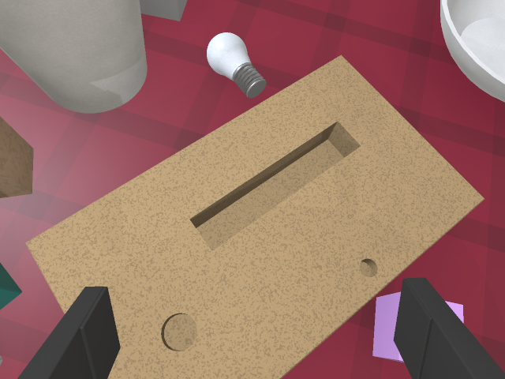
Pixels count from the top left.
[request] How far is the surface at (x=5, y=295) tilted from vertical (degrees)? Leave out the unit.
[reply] 0
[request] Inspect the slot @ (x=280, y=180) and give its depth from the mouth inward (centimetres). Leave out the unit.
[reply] 1.8
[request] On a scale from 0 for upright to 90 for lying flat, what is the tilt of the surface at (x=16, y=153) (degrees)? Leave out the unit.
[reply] 0
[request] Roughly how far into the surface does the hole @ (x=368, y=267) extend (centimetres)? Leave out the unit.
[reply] 0.7
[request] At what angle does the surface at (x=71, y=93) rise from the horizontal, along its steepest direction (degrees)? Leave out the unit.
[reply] 83
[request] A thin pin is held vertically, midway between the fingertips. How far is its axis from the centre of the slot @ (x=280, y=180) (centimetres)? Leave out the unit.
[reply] 6.0
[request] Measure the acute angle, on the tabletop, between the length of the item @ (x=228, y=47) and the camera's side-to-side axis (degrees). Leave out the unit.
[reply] 54
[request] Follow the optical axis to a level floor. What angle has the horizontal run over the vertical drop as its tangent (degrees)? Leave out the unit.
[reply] 22
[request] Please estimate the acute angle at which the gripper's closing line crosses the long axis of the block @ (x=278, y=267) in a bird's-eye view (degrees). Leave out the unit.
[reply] 36
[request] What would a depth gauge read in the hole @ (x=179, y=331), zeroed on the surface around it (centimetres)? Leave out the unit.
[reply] 0.7
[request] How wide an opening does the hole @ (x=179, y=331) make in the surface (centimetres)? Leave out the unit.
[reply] 1.3
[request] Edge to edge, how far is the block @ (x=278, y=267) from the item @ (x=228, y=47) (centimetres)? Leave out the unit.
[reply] 1.6
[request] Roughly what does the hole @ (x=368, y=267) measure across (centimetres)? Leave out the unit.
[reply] 0.8
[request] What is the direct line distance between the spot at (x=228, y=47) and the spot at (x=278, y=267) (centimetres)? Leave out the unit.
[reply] 12.1
